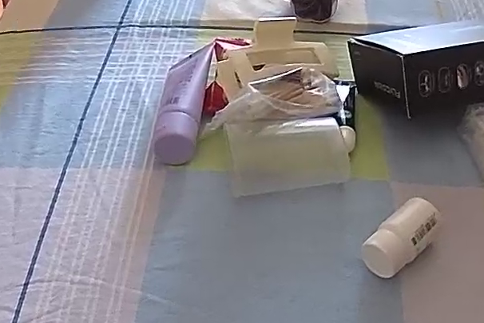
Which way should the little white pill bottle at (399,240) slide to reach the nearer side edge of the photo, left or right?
Right.
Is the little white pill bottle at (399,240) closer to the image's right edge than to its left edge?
Yes.
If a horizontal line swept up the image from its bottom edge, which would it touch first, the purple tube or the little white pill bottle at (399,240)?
The little white pill bottle.
